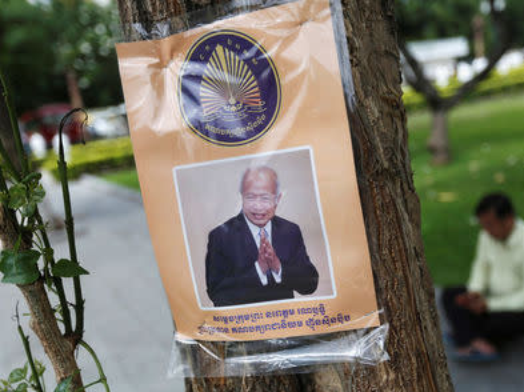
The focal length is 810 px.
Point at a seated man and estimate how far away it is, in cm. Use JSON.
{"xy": [502, 284], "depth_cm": 438.0}
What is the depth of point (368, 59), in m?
2.015
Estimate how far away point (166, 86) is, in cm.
206.3
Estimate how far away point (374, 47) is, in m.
2.023
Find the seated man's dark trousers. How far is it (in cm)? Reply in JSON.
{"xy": [488, 322], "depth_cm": 435.4}
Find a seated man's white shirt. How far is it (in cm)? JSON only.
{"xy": [516, 272], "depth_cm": 431.7}
